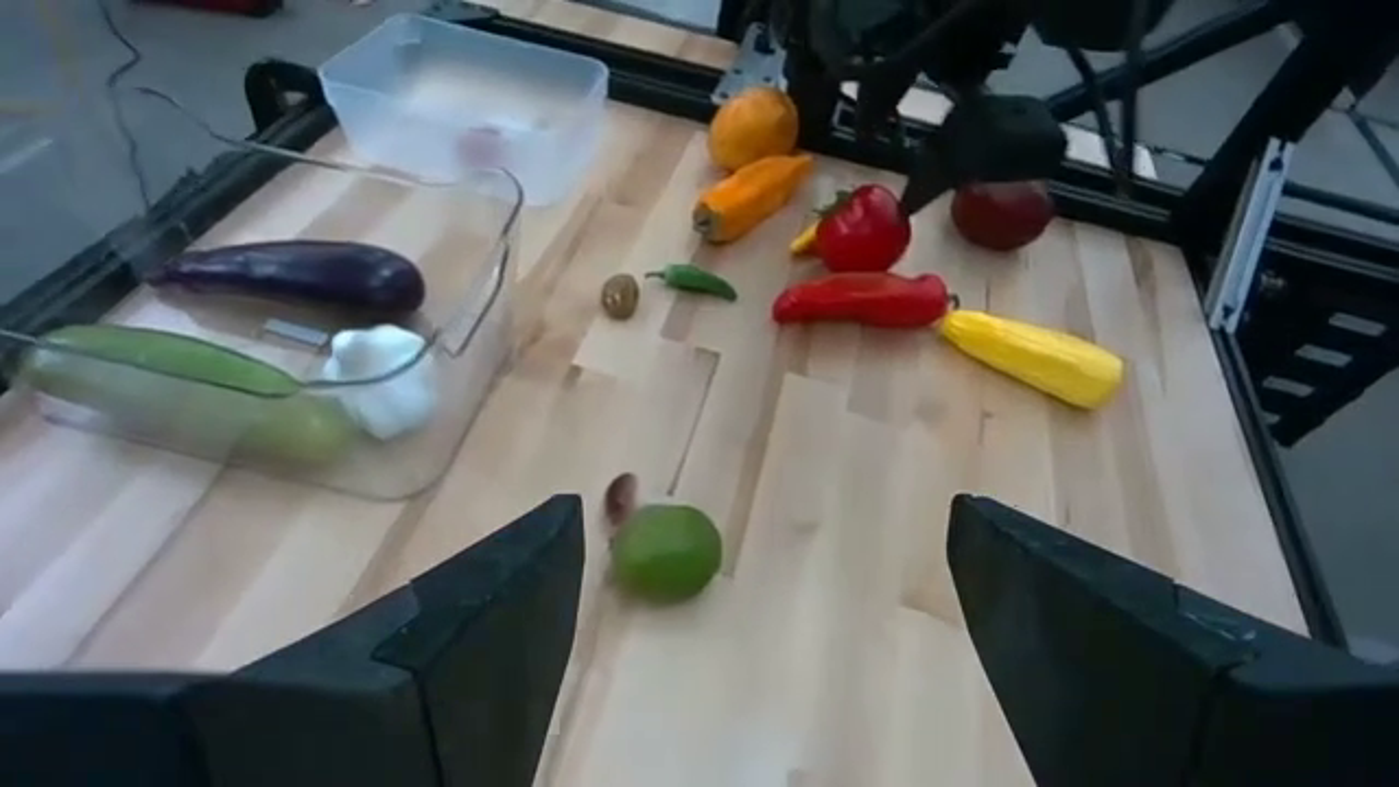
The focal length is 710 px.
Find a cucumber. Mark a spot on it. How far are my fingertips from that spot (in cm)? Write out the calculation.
Where the fingertips would meet: at (771, 523), depth ≈ 11.0 cm
Cucumber: at (250, 414), depth ≈ 34.3 cm
Ahead = object depth - fingertip depth = 34.3 - 11.0 = 23.3 cm
Right of the fingertips ≈ -23.3 cm
Down from the fingertips ≈ -1.2 cm
Straight-line distance = √(ahead² + right² + down²) = √(23.3² + (-23.3)² + (-1.2)²) = 33.0 cm
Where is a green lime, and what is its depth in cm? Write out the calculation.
Location: (667, 545)
Opposite edges: (613, 554), (720, 554)
Apparent size = 720 - 613 = 107 px
Physical size ≈ 5.1 cm
Distance from the camera = focal length × physical size / apparent size = 710 × 5.1 / 107 = 33.8 cm
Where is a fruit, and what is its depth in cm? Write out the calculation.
Location: (755, 119)
Opposite edges: (741, 93), (761, 158)
Apparent size = √((761 - 741)² + (158 - 93)²) = 68 px
Physical size ≈ 5.3 cm
Distance from the camera = focal length × physical size / apparent size = 710 × 5.3 / 68 = 55.3 cm
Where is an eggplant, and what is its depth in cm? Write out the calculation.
Location: (353, 276)
Opposite edges: (179, 254), (424, 288)
Apparent size = √((424 - 179)² + (288 - 254)²) = 247 px
Physical size ≈ 14.6 cm
Distance from the camera = focal length × physical size / apparent size = 710 × 14.6 / 247 = 42.0 cm
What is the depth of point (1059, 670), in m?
0.079
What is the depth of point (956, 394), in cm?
47.2
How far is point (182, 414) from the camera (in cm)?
34.9
